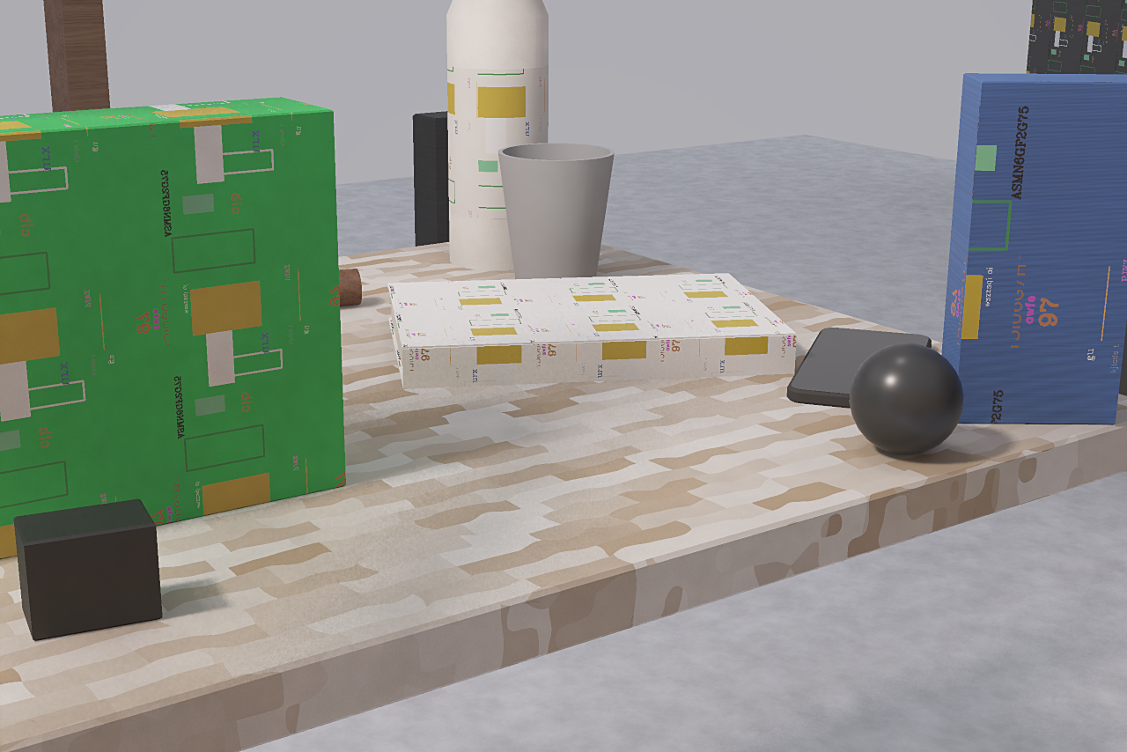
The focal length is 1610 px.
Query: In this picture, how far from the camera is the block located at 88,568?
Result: 0.611 m
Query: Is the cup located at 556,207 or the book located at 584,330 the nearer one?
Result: the book
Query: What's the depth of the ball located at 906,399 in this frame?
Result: 0.790 m
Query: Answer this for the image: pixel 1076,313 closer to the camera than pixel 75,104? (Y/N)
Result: Y
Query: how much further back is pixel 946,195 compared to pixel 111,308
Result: 5.052 m
